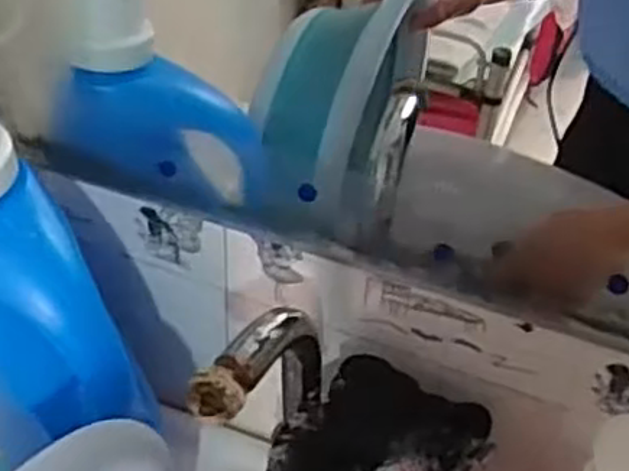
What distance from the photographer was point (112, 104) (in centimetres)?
59.5

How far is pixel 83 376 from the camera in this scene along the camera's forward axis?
1.743 feet

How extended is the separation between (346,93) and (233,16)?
0.721 m

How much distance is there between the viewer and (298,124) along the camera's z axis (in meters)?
0.722

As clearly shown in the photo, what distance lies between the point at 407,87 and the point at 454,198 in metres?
0.399

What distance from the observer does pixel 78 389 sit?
1.746ft

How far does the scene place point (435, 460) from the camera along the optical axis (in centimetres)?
50.5

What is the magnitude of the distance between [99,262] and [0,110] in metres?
0.124

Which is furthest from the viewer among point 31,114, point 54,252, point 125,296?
point 125,296

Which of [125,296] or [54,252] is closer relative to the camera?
[54,252]

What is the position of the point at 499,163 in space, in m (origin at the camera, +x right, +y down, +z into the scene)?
(0.202, -0.078, 1.001)

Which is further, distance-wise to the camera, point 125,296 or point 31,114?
point 125,296

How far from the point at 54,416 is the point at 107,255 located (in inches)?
4.89

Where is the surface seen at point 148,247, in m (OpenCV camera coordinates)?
(-0.109, 0.008, 0.616)

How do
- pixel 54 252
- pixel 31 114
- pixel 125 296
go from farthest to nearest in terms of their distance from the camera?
pixel 125 296 > pixel 31 114 > pixel 54 252

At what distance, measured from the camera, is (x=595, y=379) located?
52.8cm

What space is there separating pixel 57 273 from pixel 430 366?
9.30 inches

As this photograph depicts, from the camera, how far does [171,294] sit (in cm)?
63.7

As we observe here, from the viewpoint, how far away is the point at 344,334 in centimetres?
59.6

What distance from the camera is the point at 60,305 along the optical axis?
0.523 meters

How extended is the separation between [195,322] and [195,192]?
0.117 metres

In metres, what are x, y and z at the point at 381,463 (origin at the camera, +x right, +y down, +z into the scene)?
(0.037, 0.127, 0.516)
